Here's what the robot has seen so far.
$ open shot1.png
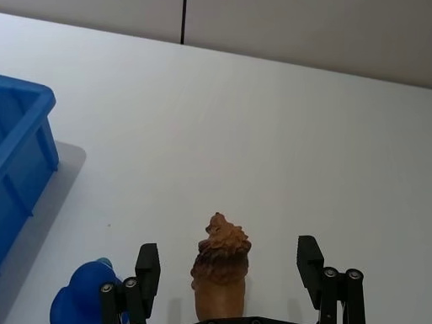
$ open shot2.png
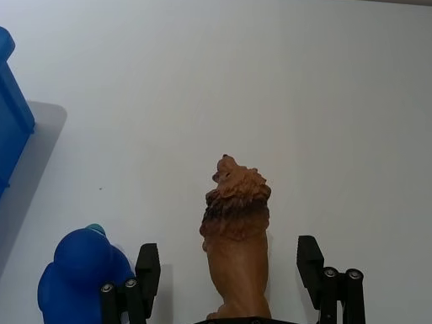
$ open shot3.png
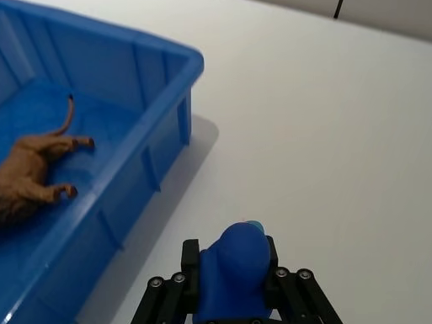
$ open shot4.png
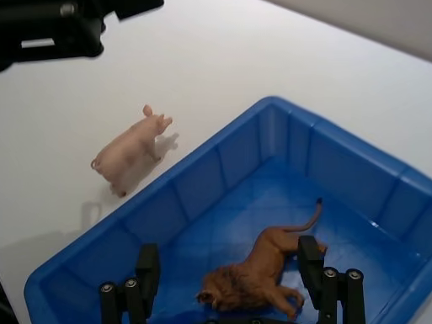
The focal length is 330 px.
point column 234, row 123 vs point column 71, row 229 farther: Point column 71, row 229.
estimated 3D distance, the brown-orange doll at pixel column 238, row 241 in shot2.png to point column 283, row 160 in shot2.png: 10.8 centimeters.
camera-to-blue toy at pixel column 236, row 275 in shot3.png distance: 14.4 centimeters.
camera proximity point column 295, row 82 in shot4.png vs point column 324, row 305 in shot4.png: Point column 324, row 305 in shot4.png.
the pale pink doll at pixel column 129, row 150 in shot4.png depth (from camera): 31.8 centimeters.
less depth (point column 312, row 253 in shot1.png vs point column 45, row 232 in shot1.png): Point column 312, row 253 in shot1.png.
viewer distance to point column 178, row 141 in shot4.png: 37.5 centimeters.
